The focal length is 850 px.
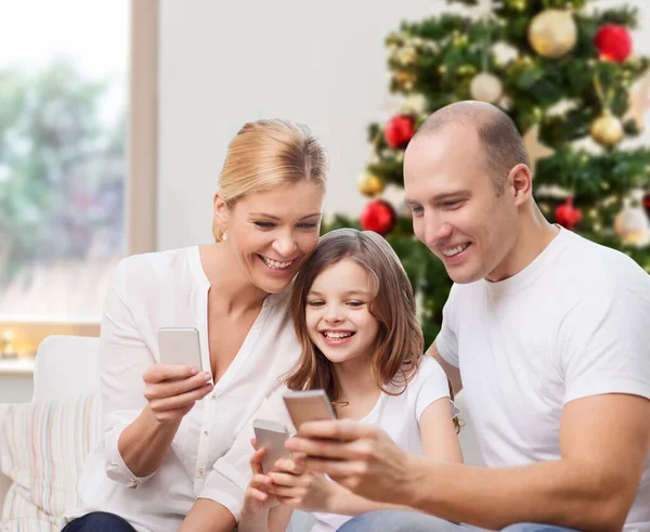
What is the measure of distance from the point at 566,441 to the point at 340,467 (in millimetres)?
449

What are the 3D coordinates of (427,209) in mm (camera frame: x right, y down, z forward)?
(202, -111, 1669)

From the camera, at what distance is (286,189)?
1764 millimetres

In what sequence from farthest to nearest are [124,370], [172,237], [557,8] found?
[172,237] > [557,8] > [124,370]

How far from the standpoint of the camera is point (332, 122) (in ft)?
14.1

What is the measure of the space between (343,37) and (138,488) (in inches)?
117

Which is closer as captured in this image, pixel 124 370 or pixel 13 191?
pixel 124 370

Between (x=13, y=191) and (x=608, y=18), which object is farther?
(x=13, y=191)

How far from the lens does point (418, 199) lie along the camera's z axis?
1.67 meters

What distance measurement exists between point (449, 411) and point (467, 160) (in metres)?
0.56

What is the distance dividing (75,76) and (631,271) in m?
3.39

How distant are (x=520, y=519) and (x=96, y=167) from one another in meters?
3.41

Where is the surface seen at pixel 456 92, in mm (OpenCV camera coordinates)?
(502, -661, 3230)

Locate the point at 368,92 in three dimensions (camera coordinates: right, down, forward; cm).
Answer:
(22, -88, 430)

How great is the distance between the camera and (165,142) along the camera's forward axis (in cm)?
422

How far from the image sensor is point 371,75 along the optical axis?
4.30 metres

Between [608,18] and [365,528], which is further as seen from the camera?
[608,18]

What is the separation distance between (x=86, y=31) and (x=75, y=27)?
0.19 ft

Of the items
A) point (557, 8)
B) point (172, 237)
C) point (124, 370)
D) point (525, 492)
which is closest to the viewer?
point (525, 492)

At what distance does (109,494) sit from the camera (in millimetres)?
1883

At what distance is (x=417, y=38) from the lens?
3.32 meters

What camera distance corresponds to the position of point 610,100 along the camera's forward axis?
3.15 meters

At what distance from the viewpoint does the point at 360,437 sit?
1201 mm
